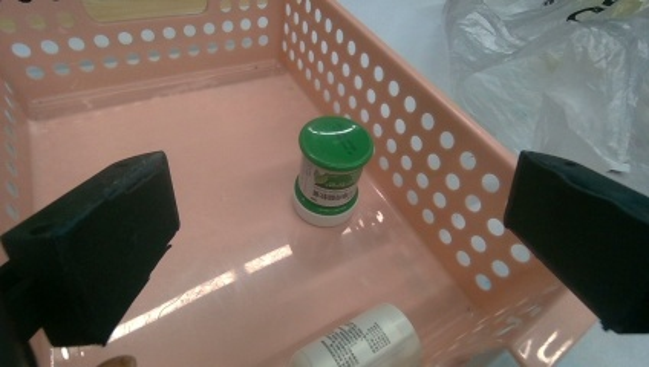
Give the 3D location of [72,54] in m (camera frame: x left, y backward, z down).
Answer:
(0.175, -0.229, -0.090)

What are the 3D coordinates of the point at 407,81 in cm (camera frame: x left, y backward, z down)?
(-4.4, -17.8, -5.5)

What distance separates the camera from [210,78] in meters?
0.277

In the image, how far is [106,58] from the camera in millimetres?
239

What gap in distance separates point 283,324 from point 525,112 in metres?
0.290

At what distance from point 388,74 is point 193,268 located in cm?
15.2

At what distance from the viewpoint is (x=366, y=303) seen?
0.178 meters

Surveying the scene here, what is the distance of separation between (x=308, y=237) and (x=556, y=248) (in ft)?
0.460

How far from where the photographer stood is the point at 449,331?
6.74 inches

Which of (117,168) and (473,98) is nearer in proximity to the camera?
(117,168)

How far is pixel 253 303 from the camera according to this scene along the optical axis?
17.0cm

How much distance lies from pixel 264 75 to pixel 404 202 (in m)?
0.170

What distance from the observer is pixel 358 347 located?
0.442ft

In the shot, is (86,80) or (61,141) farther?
(86,80)

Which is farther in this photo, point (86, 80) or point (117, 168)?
point (86, 80)

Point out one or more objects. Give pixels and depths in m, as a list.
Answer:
- green lid [335, 141]: 0.174 m
- white bottle [360, 343]: 0.136 m

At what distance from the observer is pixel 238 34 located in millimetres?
273

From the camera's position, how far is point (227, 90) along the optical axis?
0.895ft
